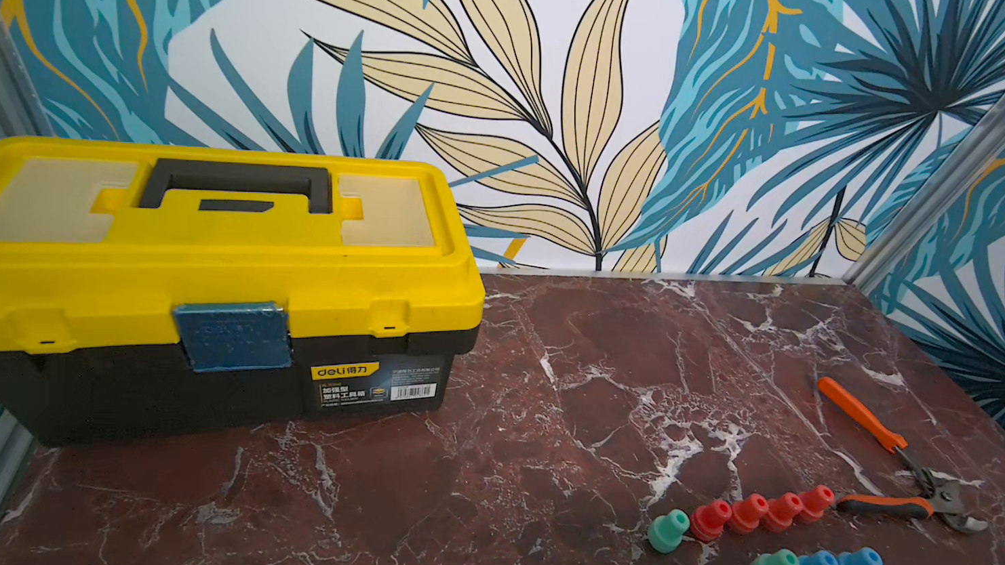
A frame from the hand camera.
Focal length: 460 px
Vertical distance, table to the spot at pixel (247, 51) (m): 0.212
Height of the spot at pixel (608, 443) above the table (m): 0.000
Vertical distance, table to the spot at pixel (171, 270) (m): 0.175
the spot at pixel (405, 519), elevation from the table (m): 0.000
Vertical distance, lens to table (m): 0.387
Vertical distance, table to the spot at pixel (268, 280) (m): 0.169
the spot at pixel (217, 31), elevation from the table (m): 0.225
